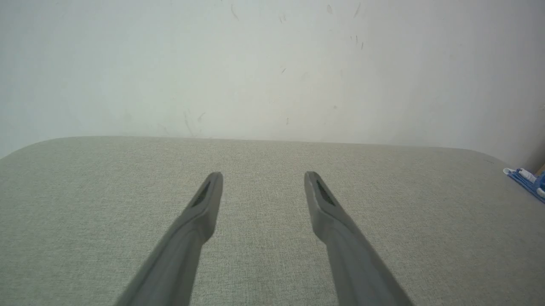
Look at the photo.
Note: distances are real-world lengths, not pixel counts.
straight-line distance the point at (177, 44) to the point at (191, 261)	48.8cm
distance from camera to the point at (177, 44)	44.4cm
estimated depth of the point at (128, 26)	41.7cm
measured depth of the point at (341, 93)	54.3cm
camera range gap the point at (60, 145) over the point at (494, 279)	16.7cm
